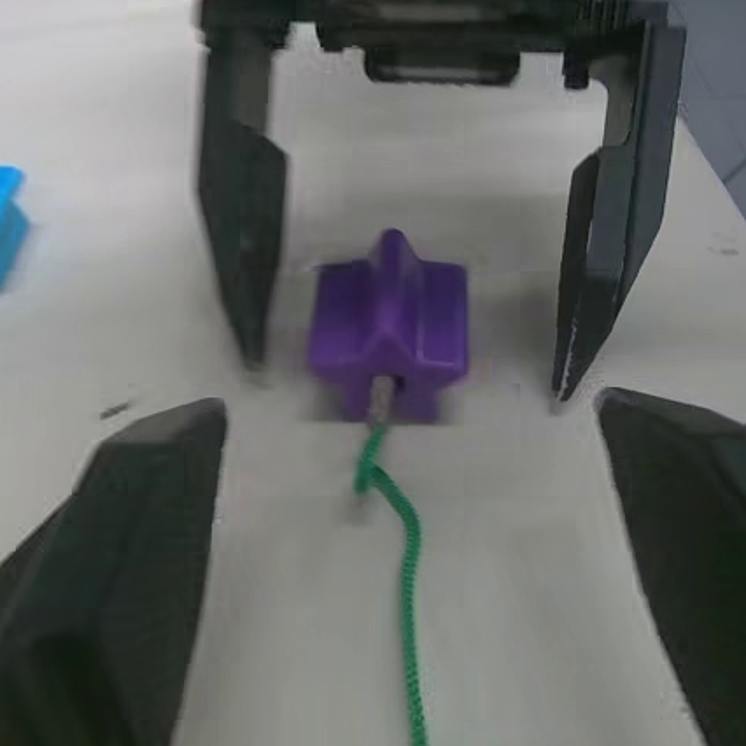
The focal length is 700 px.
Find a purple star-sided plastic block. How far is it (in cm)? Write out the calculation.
Location: (393, 310)
Endpoints: (315, 323), (467, 327)
Span in pixels = sqrt((467 - 315)^2 + (327 - 323)^2) = 152 px
Actual span: about 3.0 cm
Depth = focal length * actual span / span in pixels = 700 * 3.0 / 152 = 13.8 cm
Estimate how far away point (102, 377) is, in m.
0.16
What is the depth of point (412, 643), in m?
0.12
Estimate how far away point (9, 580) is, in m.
0.06
